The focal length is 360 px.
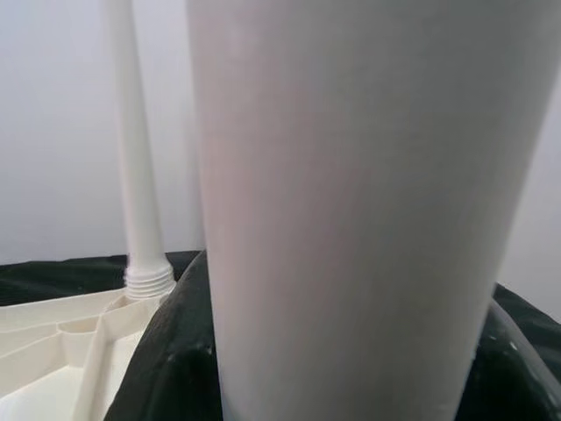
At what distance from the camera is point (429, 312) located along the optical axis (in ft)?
0.193

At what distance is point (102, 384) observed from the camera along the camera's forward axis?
0.284 m

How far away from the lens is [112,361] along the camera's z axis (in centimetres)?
30.2

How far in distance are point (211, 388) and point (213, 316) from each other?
12 millimetres

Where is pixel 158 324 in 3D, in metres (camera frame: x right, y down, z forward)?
(-0.022, 0.021, 0.064)

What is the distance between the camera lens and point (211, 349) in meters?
0.060

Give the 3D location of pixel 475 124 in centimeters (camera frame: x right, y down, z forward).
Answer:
(2.7, -1.2, 5.0)

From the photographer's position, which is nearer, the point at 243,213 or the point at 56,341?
the point at 243,213

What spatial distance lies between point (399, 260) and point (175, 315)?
0.040 meters

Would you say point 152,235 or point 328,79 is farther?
point 152,235

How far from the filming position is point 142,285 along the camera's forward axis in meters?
0.343

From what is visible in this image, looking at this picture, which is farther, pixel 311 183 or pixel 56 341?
pixel 56 341

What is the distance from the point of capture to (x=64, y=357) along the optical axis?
11.90 inches

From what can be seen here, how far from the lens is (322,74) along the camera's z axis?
0.152 ft

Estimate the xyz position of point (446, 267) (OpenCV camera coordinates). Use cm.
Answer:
(2.6, 1.0, 5.7)

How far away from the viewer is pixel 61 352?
305 mm

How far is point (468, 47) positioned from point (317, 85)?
2.0 cm

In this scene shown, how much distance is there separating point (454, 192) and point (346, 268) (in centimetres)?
2.0

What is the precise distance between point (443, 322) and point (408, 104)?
3.7cm

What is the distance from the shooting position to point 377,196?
0.051m
